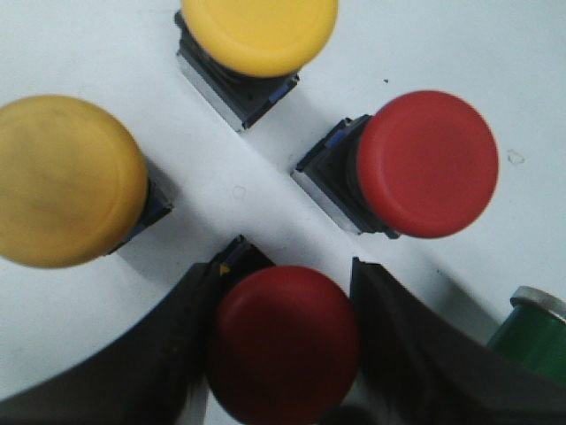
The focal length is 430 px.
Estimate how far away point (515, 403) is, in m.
0.054
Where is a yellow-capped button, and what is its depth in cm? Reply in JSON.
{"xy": [73, 173], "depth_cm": 9.5}
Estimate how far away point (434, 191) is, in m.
0.112
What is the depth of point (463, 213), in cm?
11.4
